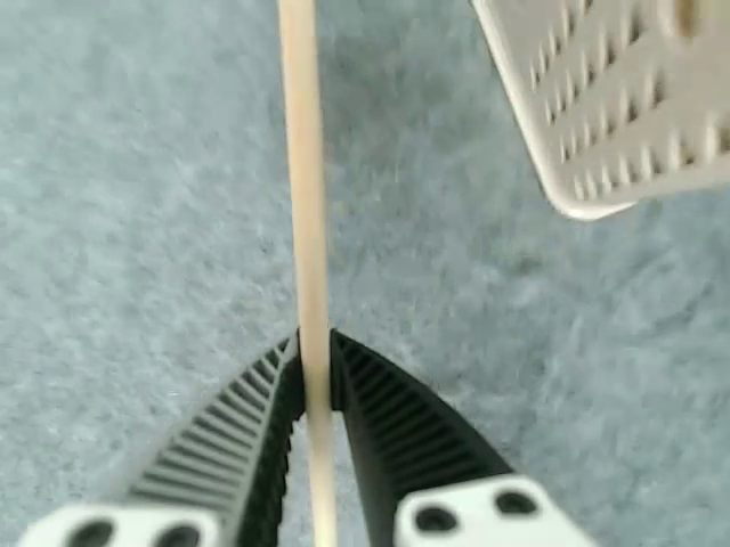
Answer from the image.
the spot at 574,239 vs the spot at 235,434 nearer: The spot at 235,434
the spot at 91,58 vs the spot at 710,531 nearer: The spot at 710,531
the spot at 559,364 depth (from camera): 9.2 inches
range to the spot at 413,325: 9.6 inches
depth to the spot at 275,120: 9.9 inches
